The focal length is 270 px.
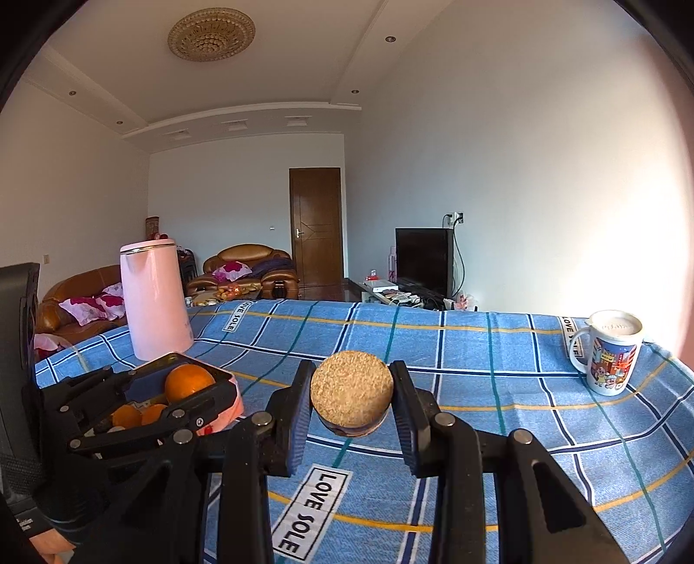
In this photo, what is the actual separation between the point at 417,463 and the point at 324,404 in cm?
4.5

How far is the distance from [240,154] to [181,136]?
1.114 m

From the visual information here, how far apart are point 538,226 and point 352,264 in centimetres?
347.7

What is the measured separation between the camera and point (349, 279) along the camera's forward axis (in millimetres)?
4689

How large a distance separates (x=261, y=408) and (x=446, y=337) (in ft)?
0.922

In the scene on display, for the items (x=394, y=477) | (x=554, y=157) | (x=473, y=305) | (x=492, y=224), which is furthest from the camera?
(x=473, y=305)

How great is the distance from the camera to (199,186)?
3655 mm

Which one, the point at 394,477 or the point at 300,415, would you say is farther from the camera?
the point at 394,477

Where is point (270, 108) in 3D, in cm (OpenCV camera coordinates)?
(-110.8, -265.1, 289.1)

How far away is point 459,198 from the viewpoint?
1589 millimetres

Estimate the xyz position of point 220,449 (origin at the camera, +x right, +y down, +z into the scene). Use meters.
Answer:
(-0.040, 0.046, 0.066)

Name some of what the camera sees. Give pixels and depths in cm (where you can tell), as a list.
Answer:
- round tan crumbly disc [352,390]: 10.1 cm
- tin [224,417]
- printed mug [611,355]

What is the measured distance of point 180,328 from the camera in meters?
0.429

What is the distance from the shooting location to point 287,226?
4.273m

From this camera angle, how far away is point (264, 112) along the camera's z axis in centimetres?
298.7

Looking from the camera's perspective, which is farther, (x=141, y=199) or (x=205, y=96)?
(x=141, y=199)

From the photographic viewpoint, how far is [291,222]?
4.305m

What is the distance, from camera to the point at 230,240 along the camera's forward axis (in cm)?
400.9
